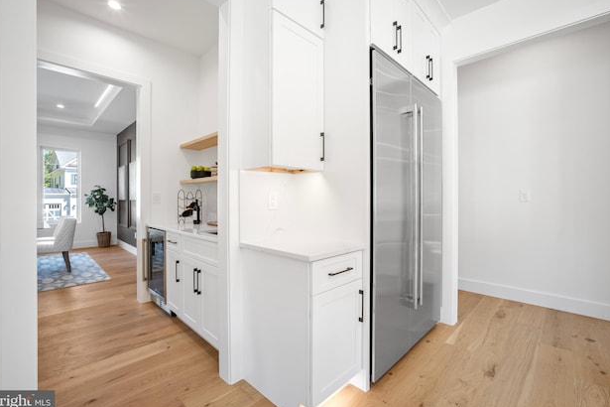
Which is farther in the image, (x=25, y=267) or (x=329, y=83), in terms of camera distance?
(x=329, y=83)

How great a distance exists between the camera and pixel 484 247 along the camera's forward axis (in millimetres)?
3352

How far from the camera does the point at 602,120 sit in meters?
2.65

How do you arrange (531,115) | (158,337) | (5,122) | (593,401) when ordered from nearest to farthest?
(5,122) < (593,401) < (158,337) < (531,115)

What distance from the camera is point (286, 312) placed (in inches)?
59.9

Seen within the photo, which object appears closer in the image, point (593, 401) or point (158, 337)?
point (593, 401)

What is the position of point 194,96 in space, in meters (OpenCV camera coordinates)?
(-1.37, -1.33, 3.44)

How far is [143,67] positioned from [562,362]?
455 cm

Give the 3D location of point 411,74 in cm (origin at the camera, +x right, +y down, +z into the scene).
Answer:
(80, -97, 210)

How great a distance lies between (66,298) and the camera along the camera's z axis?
10.5 feet

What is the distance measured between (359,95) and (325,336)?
140 centimetres

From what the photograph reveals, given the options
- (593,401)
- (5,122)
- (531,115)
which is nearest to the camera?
(5,122)

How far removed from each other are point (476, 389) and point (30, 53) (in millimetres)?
2804

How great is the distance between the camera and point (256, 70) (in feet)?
5.61

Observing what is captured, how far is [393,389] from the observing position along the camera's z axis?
1715 millimetres

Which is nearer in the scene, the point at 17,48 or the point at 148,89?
the point at 17,48

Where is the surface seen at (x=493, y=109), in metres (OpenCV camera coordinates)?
(2.20, -1.09, 3.25)

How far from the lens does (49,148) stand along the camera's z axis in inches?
245

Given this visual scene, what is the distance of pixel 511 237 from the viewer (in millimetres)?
3170

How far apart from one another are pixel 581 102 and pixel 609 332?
212cm

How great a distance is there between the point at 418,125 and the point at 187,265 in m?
2.16

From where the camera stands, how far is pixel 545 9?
213cm

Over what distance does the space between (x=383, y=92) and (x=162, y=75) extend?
2.65 metres
